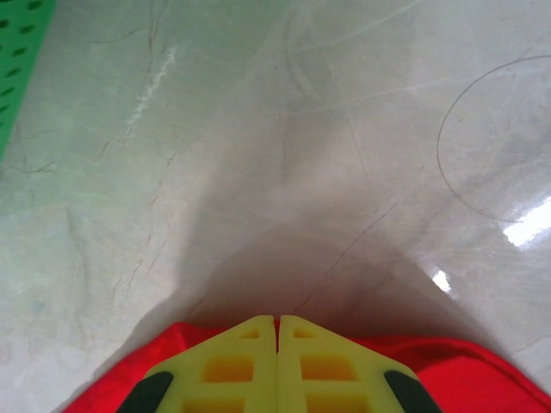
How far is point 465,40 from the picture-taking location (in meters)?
0.09

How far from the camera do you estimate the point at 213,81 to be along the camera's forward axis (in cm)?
10.9

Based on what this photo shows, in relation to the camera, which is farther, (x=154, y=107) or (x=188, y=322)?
(x=188, y=322)

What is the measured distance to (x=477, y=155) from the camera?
3.96 inches

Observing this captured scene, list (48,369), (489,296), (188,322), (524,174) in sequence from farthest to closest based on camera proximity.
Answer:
(48,369)
(188,322)
(489,296)
(524,174)

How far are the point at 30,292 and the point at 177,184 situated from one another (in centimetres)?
11.9

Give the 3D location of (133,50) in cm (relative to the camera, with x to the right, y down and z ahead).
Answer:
(-4.5, -5.2, 11.0)

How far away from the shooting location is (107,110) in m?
0.12

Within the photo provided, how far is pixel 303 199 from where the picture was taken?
120 millimetres

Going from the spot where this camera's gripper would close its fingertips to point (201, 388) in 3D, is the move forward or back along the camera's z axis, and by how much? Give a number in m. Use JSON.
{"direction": "back", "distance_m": 0.034}

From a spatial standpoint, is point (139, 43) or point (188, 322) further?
point (188, 322)

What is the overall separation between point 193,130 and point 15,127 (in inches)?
3.02

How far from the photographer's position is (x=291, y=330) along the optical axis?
0.08m

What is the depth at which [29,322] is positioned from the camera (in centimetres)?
19.2

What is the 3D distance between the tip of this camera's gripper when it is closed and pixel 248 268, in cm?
4.9

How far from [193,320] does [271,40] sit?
12.6 centimetres

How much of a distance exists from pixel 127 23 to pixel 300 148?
6.8 cm

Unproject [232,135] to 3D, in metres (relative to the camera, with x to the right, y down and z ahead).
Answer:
(-0.013, -0.025, 0.115)

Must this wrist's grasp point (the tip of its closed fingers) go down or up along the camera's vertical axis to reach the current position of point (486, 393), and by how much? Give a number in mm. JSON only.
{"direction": "down", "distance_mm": 37}

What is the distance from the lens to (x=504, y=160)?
0.10m

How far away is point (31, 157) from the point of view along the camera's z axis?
139 mm

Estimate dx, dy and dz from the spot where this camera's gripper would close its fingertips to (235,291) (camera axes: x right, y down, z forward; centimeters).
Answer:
(-1.7, 0.1, 5.3)

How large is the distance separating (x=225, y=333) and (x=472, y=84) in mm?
93

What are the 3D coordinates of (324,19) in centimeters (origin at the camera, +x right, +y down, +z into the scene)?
(1.5, -5.3, 9.4)

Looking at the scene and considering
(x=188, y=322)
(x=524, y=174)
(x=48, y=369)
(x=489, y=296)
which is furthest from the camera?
(x=48, y=369)

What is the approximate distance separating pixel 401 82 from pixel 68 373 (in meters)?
0.24

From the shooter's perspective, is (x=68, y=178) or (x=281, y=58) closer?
(x=281, y=58)
